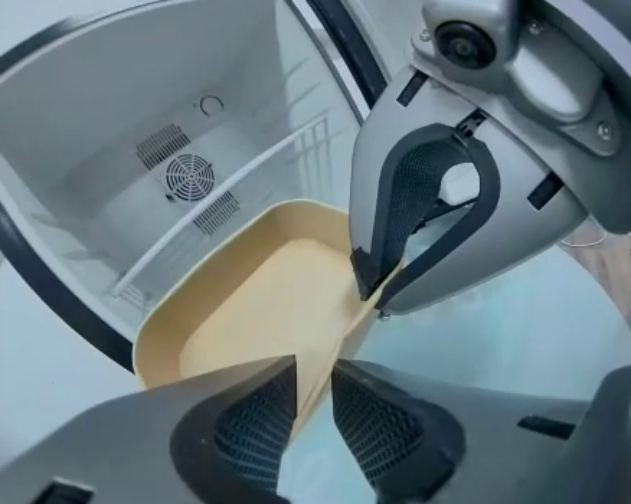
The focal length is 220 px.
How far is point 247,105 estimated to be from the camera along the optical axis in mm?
350

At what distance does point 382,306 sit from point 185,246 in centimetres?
32.7

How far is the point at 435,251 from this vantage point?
10.1 cm

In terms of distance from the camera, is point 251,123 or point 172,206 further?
point 251,123

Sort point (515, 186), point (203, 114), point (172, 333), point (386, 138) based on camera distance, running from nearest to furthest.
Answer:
1. point (515, 186)
2. point (386, 138)
3. point (172, 333)
4. point (203, 114)

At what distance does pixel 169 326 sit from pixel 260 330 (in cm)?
6.5

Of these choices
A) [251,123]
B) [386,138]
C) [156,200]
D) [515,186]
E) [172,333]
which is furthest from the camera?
[251,123]

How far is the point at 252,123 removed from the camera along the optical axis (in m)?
0.37

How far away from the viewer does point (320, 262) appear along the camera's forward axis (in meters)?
0.18

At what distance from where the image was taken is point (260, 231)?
177 millimetres

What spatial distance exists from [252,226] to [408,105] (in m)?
0.14

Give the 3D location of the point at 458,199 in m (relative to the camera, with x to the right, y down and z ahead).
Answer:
(0.219, -0.080, 0.291)

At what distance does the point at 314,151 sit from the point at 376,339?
32.5cm

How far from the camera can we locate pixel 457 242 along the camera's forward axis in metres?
0.09

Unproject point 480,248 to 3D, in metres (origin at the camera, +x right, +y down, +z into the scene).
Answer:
(0.077, -0.001, 0.087)

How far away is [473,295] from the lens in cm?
25.3

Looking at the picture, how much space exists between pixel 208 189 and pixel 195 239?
0.286ft

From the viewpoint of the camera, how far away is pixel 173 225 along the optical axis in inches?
11.90

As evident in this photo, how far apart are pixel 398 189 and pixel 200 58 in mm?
343

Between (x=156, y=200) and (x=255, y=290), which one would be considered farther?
(x=156, y=200)

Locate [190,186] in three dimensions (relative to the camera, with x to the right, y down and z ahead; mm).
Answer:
(-201, -105, 315)

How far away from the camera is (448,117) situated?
8.3 centimetres

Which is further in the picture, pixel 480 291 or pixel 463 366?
pixel 480 291
